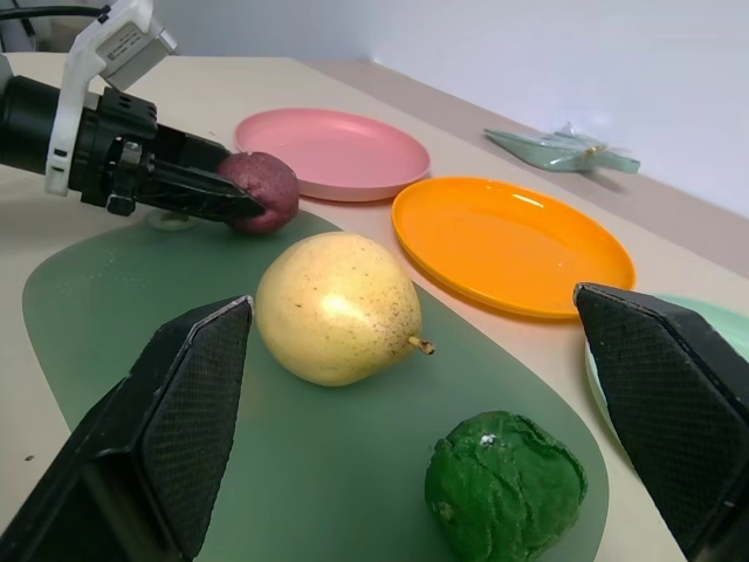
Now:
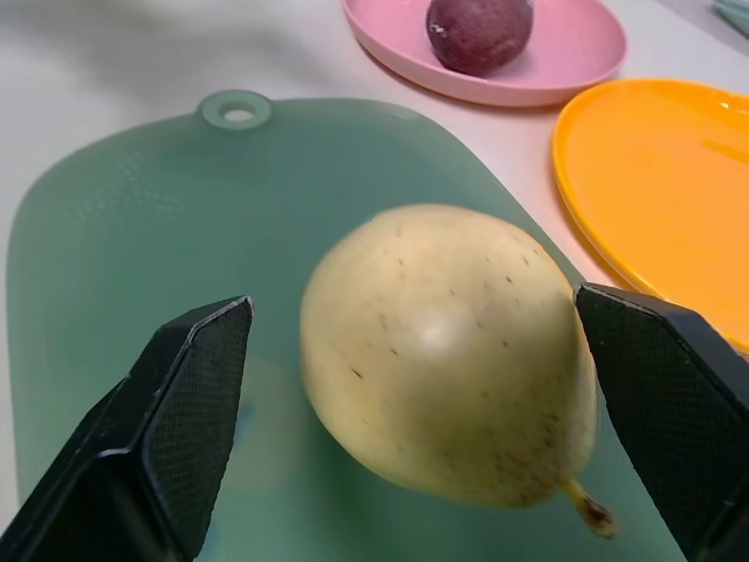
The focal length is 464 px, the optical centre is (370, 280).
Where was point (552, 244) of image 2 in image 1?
hidden
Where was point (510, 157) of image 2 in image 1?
[368, 231]
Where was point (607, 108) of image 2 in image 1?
[424, 196]
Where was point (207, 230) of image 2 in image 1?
[170, 290]
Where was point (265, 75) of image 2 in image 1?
hidden
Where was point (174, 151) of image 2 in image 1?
[134, 246]
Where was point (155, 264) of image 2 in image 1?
[138, 313]
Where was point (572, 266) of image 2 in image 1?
[417, 286]
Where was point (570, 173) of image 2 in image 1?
[406, 235]
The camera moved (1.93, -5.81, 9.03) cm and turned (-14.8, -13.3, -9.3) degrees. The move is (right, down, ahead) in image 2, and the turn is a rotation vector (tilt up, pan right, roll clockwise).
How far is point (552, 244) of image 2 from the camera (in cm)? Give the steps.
Match in image 1: hidden, so can't triangulate
Estimated depth ≈ 21.0 cm
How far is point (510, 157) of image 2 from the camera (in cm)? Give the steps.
Match in image 1: (368, 231)
Lens distortion: small
Without the rotation = (368, 231) rotated by (14.8, 13.3, 9.3) degrees = (500, 110)
Disparity in y = 110 - 157 = -47 px
Pixels from centre = 110 - 280 = -170 px
Depth = (focal length · move down - pixels from centre · move ahead) / disparity = (464 · (-5.81) - (-170) · 9.03) / (-47) = (-2695.84 - (-1535.1)) / (-47) = -1160.74 / (-47) = 24.7 cm
